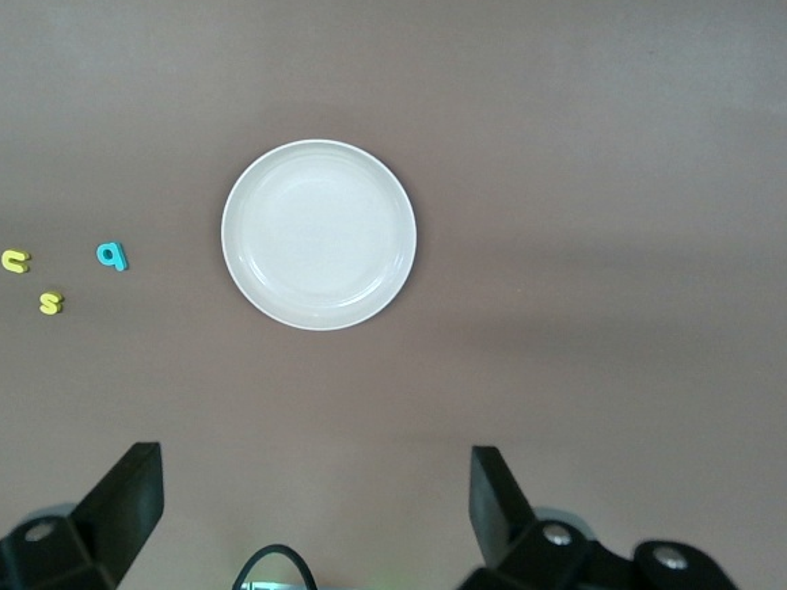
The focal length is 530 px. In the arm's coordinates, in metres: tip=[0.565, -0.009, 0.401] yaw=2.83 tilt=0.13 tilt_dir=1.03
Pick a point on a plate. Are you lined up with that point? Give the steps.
Plate: pixel (318, 233)
Going straight down, the gripper lands at: (352, 233)
Gap right in the picture ≈ -0.036 m
Gap up in the picture ≈ 0.000 m
Picture right, in the arm's axes = (cos(yaw), sin(yaw)) = (cos(2.83), sin(2.83)) = (-0.952, 0.307)
Picture up, in the arm's axes = (-sin(yaw), cos(yaw)) = (-0.307, -0.952)
Move = gap right × picture right + gap up × picture up = -0.036 × (-0.952, 0.307) + 0.000 × (-0.307, -0.952) = (0.034, -0.011) m
Target = tip + move = (0.565, -0.009) + (0.034, -0.011) = (0.599, -0.020) m
Length of the move = √(0.034² + (-0.011)²) = 0.036 m
Lined up (within 0.02 m)? 0.036 ≥ 0.02, so no
